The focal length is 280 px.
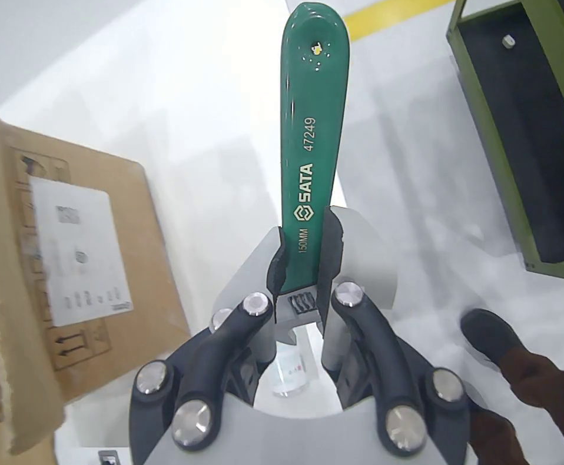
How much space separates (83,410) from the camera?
0.420m

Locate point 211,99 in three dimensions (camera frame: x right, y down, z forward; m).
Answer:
(-0.089, -0.161, 0.350)

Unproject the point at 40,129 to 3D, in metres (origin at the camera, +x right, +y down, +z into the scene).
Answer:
(-0.386, -0.164, 0.456)

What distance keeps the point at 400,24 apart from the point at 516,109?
0.462 metres

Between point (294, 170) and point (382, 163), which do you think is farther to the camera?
point (382, 163)

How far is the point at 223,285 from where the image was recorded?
343 millimetres

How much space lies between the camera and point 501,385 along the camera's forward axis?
0.731 metres

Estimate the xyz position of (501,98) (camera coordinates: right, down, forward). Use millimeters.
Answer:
(556, -343, 653)

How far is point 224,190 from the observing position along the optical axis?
0.343 metres

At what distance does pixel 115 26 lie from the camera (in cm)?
40.5

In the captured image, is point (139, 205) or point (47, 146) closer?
point (47, 146)

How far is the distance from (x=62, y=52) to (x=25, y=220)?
165.4 centimetres

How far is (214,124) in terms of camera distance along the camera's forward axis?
34.8 cm

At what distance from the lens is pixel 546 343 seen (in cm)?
69.4

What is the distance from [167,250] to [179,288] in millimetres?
52

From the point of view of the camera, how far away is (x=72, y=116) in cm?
43.2

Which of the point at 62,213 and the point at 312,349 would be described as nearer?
the point at 62,213

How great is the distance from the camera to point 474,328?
734 mm

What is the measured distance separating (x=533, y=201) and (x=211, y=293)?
2.527 feet

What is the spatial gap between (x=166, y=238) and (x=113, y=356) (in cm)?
15.3

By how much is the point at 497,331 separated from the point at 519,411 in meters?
0.261

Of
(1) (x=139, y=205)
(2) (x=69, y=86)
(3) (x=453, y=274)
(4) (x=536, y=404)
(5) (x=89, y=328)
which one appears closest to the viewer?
(5) (x=89, y=328)

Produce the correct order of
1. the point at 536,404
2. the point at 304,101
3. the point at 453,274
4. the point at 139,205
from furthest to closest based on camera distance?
the point at 453,274 > the point at 536,404 > the point at 139,205 > the point at 304,101
